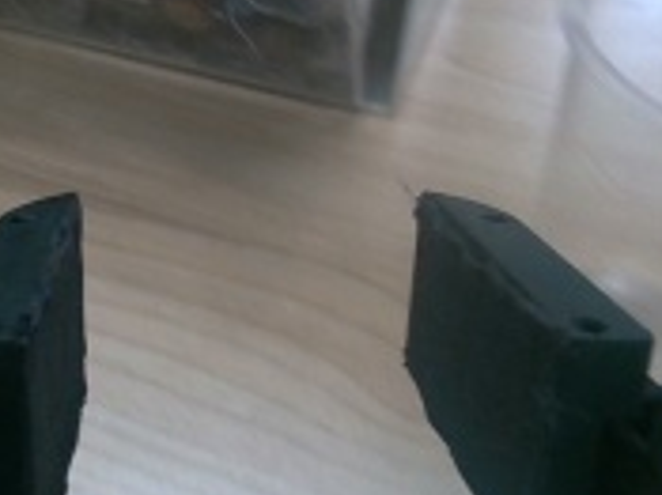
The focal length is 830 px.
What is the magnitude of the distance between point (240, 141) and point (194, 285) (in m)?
0.056

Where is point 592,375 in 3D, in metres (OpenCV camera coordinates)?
(0.022, 0.011, 0.077)

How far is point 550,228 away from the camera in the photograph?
23.8cm

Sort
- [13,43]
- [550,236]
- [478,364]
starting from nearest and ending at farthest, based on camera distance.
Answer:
[478,364] < [550,236] < [13,43]

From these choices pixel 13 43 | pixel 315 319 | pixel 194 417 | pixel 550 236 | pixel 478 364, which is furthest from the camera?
pixel 13 43

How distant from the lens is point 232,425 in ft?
0.634

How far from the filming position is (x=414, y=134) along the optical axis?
0.260m

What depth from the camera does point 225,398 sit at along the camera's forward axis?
0.647ft

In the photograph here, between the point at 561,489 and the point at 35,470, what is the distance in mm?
48

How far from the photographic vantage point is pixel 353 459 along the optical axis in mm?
191

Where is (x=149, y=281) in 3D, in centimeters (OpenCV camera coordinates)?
(-4.9, 0.9, 21.7)

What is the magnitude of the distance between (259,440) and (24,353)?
12.8 centimetres

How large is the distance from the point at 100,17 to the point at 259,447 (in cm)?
14.4

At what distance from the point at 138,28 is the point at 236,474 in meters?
0.141

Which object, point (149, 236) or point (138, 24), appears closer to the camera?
point (149, 236)

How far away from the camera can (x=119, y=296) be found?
0.701 ft

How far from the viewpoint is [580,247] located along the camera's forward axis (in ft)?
0.770

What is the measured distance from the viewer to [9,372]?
2.70 inches

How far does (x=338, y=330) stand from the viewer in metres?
0.212

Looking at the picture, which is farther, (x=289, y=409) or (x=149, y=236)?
(x=149, y=236)

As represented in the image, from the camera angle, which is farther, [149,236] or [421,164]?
[421,164]

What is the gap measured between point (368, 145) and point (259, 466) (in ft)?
0.357

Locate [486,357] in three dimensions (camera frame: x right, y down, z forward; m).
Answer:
(0.015, 0.011, 0.090)
